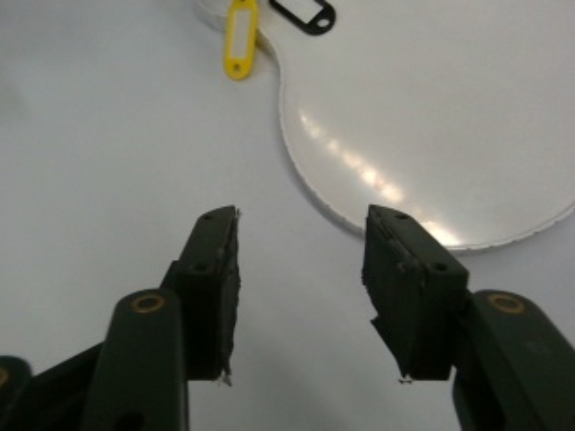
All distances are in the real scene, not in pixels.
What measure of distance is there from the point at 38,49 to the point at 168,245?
19.1 centimetres

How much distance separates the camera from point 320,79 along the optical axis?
226 millimetres

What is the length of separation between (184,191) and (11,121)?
0.151 metres

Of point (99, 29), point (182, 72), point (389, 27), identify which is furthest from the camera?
point (99, 29)

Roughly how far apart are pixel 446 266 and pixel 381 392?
5.47 inches

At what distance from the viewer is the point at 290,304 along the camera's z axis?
208mm

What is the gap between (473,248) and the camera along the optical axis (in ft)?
0.619

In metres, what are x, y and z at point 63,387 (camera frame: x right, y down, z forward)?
(-0.036, 0.028, 0.061)

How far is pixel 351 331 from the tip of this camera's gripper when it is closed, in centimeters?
10.6

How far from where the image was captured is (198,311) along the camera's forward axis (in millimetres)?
75

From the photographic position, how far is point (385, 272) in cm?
9.2

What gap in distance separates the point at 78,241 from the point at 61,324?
0.166ft

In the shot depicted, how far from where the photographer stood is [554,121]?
19.9 centimetres

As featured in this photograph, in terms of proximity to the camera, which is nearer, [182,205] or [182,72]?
[182,205]

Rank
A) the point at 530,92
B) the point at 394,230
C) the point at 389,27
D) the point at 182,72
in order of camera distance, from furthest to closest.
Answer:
the point at 182,72, the point at 389,27, the point at 530,92, the point at 394,230

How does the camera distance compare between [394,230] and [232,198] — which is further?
[232,198]

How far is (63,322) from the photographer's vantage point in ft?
0.748

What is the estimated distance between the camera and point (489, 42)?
0.710 feet

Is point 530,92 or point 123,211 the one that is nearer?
point 530,92

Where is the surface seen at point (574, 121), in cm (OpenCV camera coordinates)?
(14.1, -4.6, 19.8)

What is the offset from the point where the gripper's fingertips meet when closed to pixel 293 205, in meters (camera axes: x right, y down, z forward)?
(0.000, -0.012, 0.107)

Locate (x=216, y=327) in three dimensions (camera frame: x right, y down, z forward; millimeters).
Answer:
(-14, 22, 75)

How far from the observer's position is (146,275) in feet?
0.740

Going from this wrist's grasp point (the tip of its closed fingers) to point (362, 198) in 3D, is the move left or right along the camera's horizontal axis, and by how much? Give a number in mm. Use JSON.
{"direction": "right", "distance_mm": 35}

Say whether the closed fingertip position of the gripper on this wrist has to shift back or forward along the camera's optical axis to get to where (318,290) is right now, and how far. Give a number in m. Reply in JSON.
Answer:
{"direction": "forward", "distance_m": 0.095}

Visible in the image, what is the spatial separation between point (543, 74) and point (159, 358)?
233 millimetres

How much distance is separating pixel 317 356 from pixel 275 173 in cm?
10.2
